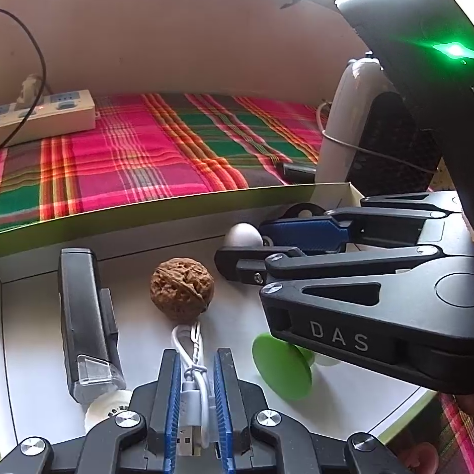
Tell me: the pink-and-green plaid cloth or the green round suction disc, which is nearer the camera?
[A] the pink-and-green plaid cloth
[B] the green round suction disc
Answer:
B
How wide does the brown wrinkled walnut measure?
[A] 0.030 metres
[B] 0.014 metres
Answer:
A
